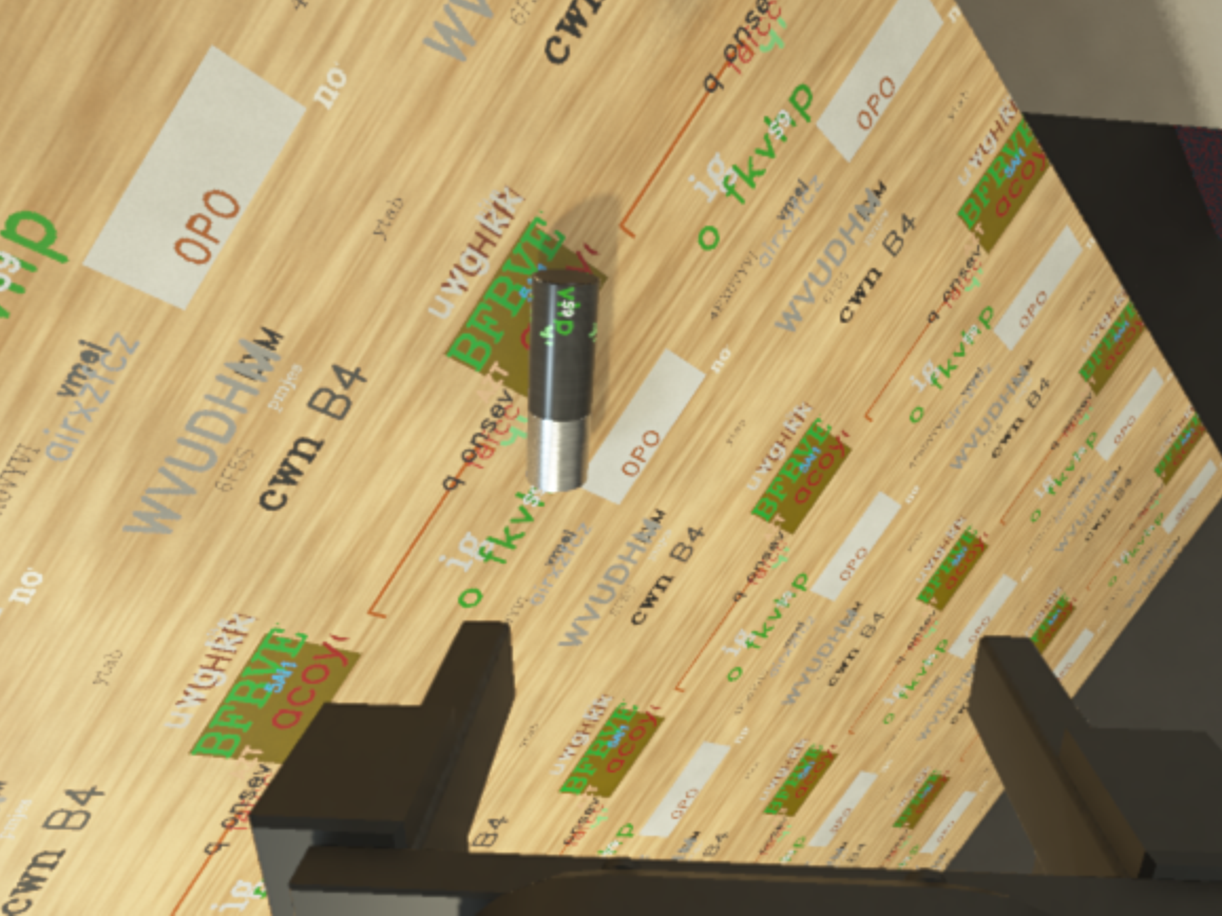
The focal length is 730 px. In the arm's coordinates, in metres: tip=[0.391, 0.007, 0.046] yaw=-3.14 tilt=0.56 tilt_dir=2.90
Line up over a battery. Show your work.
Battery: pixel (560, 376)
Where the gripper would land: (518, 402)
Error right in the image ~ 0.008 m
Error up in the image ~ 0.015 m
Image right, in the arm's axes = (cos(yaw), sin(yaw)) = (cos(-3.14), sin(-3.14)) = (-1.000, -0.002)
Image up, in the arm's axes = (-sin(yaw), cos(yaw)) = (0.002, -1.000)
Move = error right * image right + error up * image up = 0.008 * (-1.000, -0.002) + 0.015 * (0.002, -1.000) = (-0.008, -0.015) m
Goal = tip + move = (0.391, 0.007) + (-0.008, -0.015) = (0.383, -0.008) m
Distance to move = sqrt((-0.008)**2 + (-0.015)**2) = 0.017 m
Lined up before the move (within 0.02 m)? 0.017 < 0.02, so yes
